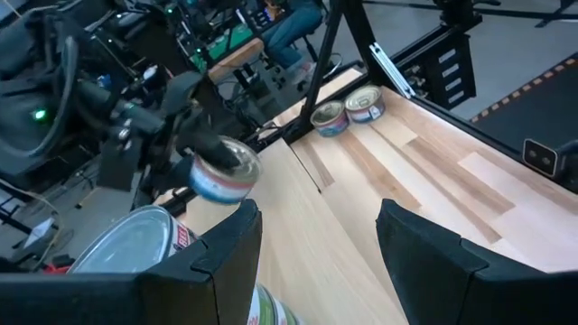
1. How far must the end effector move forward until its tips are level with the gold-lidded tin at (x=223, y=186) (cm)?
22.6 cm
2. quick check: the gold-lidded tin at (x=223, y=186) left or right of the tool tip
Left
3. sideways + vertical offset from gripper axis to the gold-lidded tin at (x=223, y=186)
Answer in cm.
9.3 cm left; 8.9 cm down
